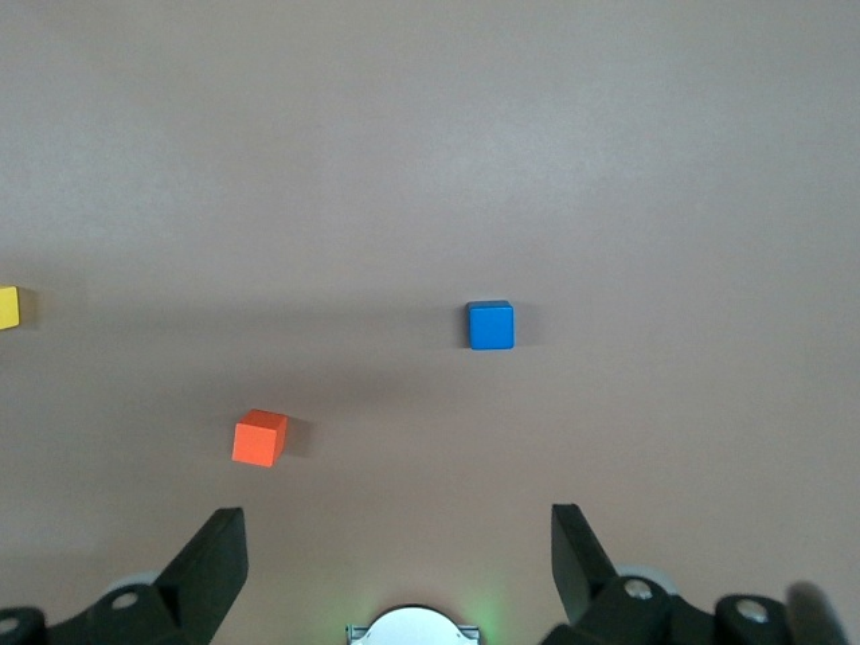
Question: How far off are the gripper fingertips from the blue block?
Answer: 43.8 cm

